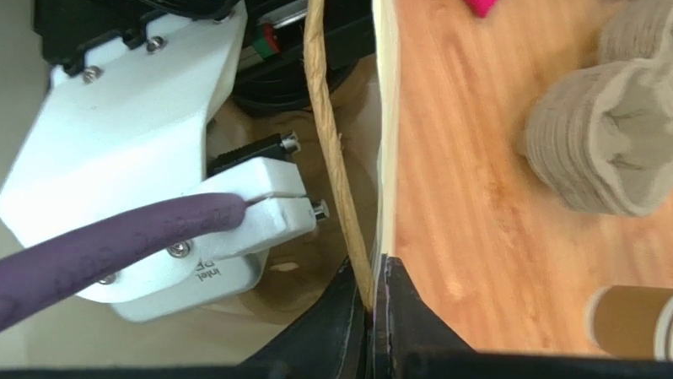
Q: Please tell me the depth of the spot at (528, 32) as seen from the camera. Report lengths in cm. No need to be exact. Answer in a sentence.
A: It's about 48 centimetres away.
Q: Please tell me the depth of the spot at (444, 84) as seen from the camera. Report lengths in cm. No need to be exact. Answer in a sentence.
A: It's about 44 centimetres away.
Q: Please tell me the depth of the spot at (94, 53) as seen from the camera. Report lengths in cm. No need to be exact. Answer in a sentence.
A: It's about 15 centimetres away.
Q: Please tell me the depth of the spot at (589, 308) as seen from the camera. Report lengths in cm. No need to be exact. Answer in a sentence.
A: It's about 50 centimetres away.
Q: Please tell me the depth of the spot at (115, 227) as seen from the camera. Report lengths in cm. No need to be exact. Answer in a sentence.
A: It's about 8 centimetres away.
Q: Please tell me the depth of the spot at (599, 203) as seen from the camera. Report lengths in cm. No need to be exact. Answer in a sentence.
A: It's about 40 centimetres away.
